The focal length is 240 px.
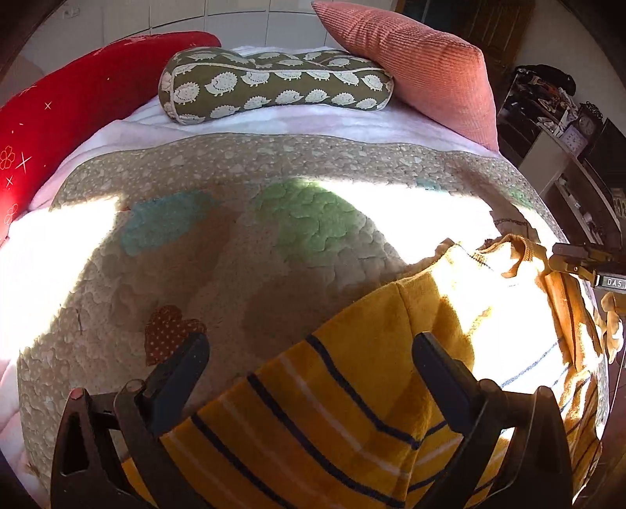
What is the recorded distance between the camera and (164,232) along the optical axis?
0.572 feet

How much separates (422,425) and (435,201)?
0.226 meters

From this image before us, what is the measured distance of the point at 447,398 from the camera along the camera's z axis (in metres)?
0.067

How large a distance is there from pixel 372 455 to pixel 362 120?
1.412ft

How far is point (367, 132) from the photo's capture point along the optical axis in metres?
0.322

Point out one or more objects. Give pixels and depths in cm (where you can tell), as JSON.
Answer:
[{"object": "pink ribbed pillow", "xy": [415, 63]}, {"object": "patchwork quilt", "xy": [235, 235], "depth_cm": 18.4}, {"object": "red cushion", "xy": [59, 118]}, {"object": "small mustard-yellow sweater", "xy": [352, 396], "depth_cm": 12.5}, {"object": "hedgehog-print bolster", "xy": [274, 84], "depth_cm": 28.0}]

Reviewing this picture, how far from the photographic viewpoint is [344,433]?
111mm

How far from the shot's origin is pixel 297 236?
0.193m

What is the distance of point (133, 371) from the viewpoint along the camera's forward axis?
0.117 metres

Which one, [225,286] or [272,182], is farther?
[272,182]

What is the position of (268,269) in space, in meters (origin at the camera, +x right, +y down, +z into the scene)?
(-0.031, 0.005, 0.176)

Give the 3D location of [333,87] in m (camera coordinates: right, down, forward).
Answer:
(0.037, -0.288, 0.316)

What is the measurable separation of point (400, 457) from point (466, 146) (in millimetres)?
541

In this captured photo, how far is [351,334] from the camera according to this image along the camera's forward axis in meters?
0.146

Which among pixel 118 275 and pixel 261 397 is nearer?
pixel 261 397

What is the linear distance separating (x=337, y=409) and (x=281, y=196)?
173mm

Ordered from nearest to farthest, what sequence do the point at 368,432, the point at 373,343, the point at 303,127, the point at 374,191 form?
the point at 368,432 < the point at 373,343 < the point at 374,191 < the point at 303,127

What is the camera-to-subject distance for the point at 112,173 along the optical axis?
0.190 meters
